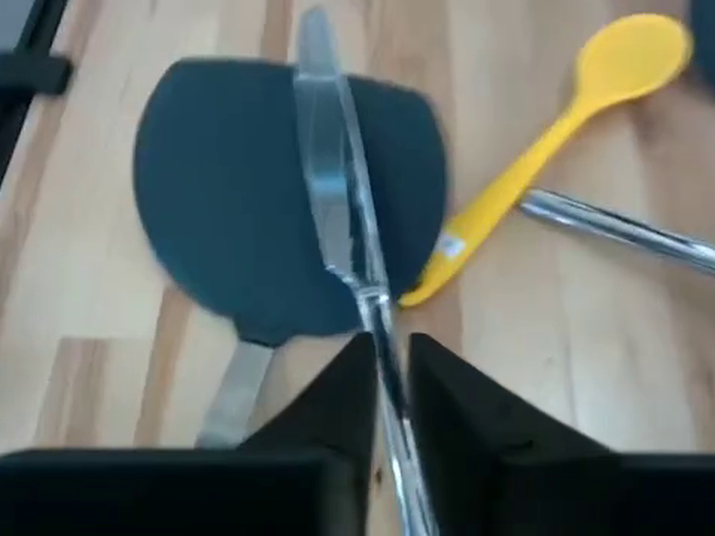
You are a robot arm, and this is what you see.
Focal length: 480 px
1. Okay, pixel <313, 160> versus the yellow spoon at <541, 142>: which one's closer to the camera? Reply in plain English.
That would be pixel <313, 160>.
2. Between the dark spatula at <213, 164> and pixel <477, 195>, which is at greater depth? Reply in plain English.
Farther: pixel <477, 195>
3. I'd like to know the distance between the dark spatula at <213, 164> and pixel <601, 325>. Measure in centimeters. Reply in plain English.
Just about 17.1 cm.
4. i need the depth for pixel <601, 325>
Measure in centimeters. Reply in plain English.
About 20.4 cm.
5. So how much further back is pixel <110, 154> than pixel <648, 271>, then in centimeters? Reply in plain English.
Roughly 3.7 cm.
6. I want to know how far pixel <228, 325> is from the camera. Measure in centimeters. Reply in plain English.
Roughly 21.1 cm from the viewpoint.
